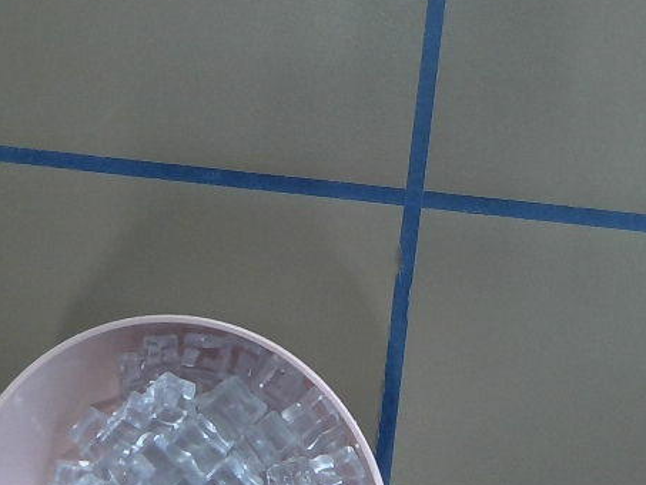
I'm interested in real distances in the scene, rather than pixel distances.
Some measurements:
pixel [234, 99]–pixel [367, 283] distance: 136 mm
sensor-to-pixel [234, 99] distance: 395 mm
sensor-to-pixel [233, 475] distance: 335 mm
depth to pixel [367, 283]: 389 mm
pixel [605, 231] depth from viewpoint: 380 mm
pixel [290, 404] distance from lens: 338 mm
